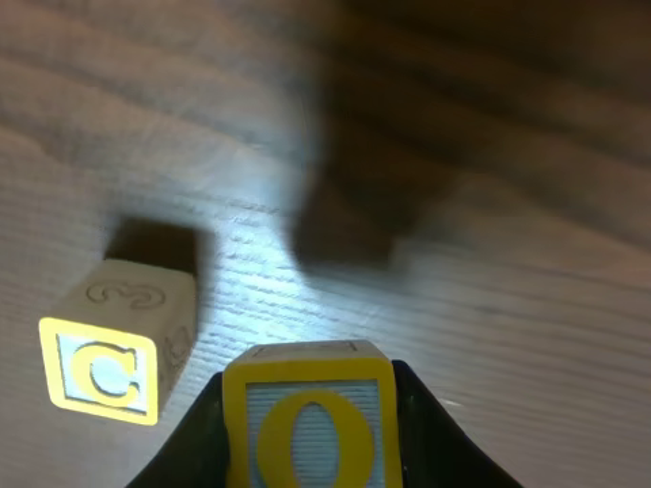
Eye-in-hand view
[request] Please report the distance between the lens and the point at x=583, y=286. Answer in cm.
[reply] approximately 12.1 centimeters
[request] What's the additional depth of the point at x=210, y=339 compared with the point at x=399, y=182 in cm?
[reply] approximately 2.6 centimeters
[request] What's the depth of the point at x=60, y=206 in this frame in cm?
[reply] approximately 12.1 centimeters
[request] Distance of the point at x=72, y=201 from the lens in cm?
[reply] approximately 12.0 centimeters
